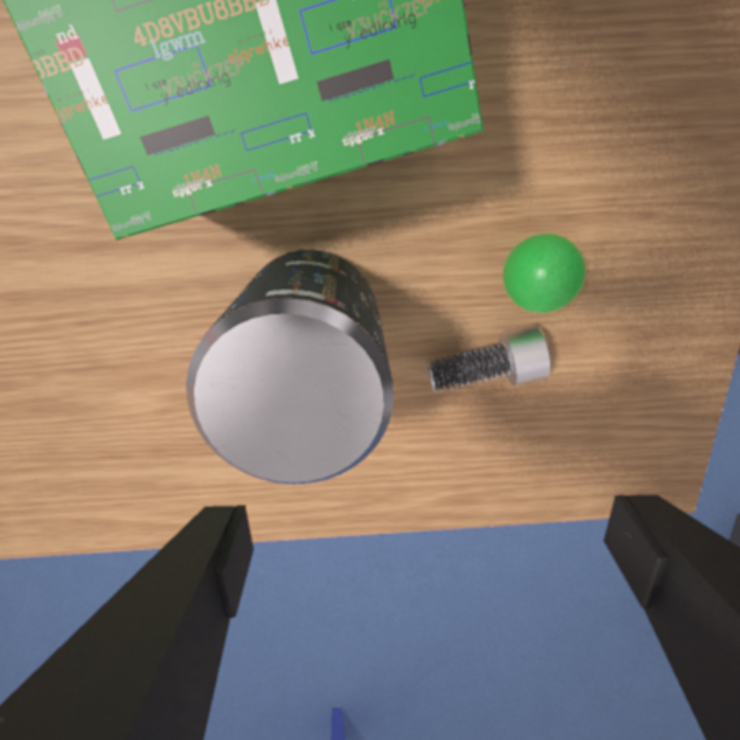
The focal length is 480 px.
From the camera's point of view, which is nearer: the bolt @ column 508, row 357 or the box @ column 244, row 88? the box
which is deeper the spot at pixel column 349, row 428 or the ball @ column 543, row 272 the ball @ column 543, row 272
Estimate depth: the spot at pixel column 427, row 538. 141.6 cm
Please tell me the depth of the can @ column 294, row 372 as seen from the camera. 16.4 cm
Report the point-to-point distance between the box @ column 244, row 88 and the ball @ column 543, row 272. 15.1 cm
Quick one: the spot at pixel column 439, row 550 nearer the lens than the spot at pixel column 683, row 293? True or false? false
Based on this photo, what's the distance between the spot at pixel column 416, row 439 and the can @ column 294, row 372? 15.7 cm
